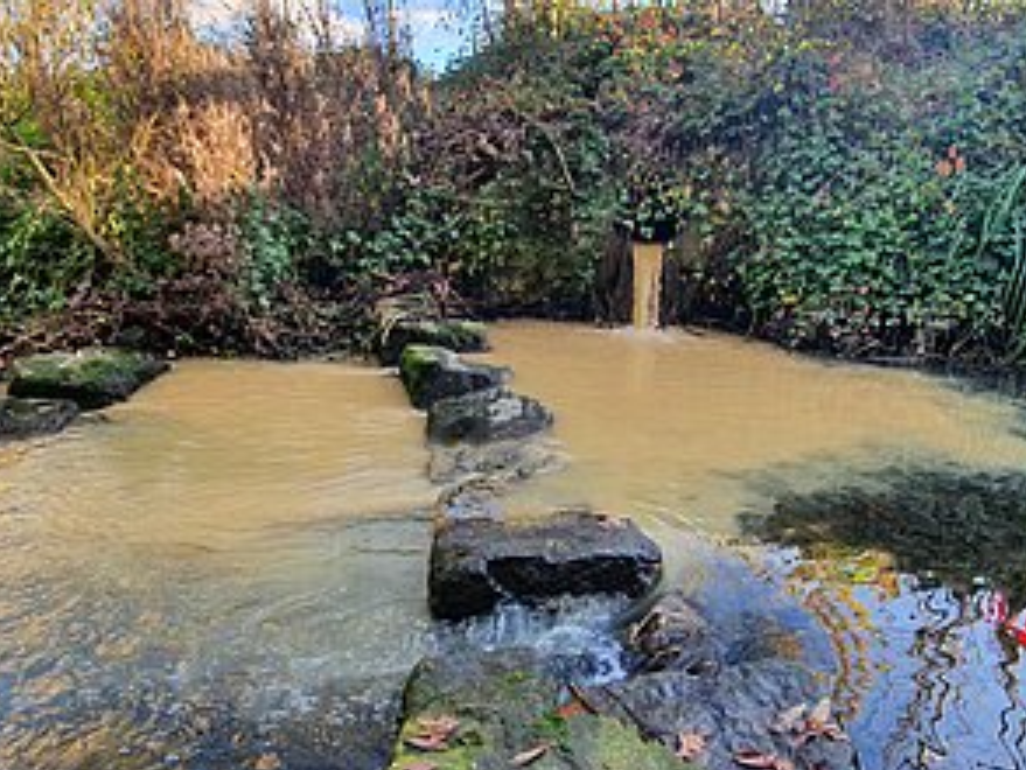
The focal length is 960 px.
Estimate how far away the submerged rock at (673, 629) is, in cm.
314.1
